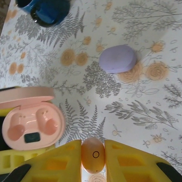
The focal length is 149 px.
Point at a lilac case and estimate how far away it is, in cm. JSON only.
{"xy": [117, 58], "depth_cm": 22.9}
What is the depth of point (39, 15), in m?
0.31
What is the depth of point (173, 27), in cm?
21.8
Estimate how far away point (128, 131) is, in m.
0.23
